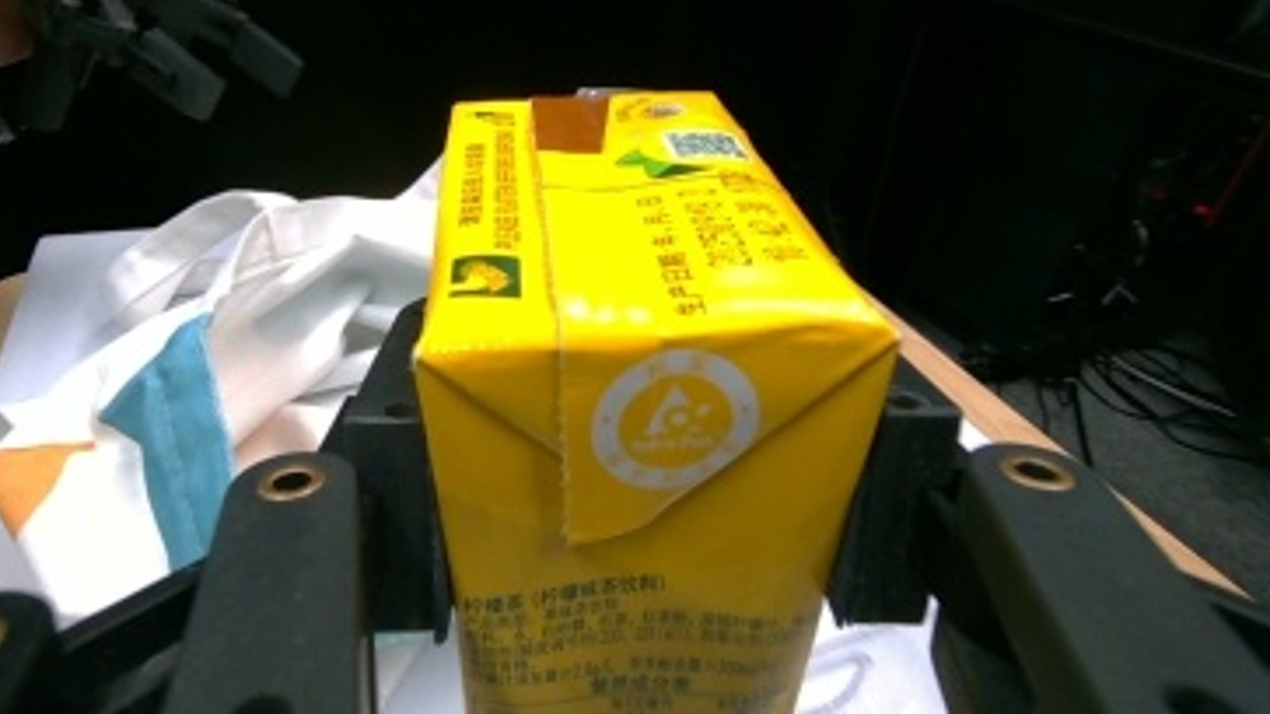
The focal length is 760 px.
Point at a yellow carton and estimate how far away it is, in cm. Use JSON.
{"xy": [655, 348], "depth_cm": 6.6}
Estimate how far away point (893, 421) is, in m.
0.074
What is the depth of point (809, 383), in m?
0.069
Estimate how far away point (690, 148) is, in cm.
9.4
